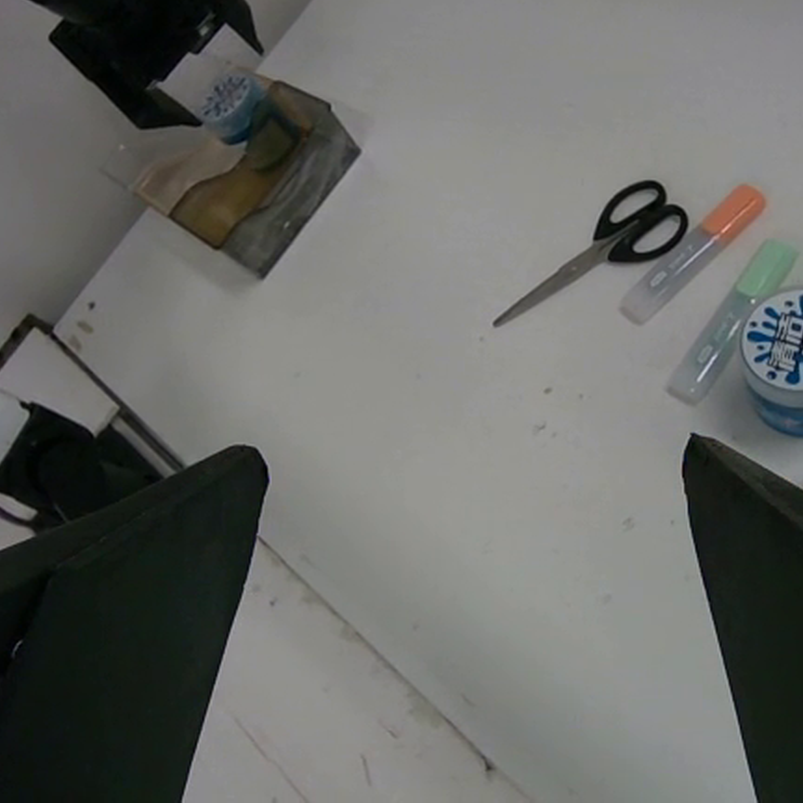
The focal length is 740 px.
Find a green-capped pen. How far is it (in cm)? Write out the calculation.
Location: (768, 268)
Endpoints: (679, 399), (785, 244)
Span in the image = √((785 - 679)² + (399 - 244)²) = 188 px
True span ≈ 12.0 cm
Distance = focal length × true span / span in the image = 740 × 12.0 / 188 = 47.2 cm
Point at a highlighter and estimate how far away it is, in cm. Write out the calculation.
Location: (720, 227)
Endpoints: (627, 317), (758, 190)
Span in the image = √((758 - 627)² + (317 - 190)²) = 182 px
True span ≈ 12.1 cm
Distance = focal length × true span / span in the image = 740 × 12.1 / 182 = 49.2 cm
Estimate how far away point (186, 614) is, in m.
0.113
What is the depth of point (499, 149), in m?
0.612
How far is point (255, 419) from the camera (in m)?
0.600
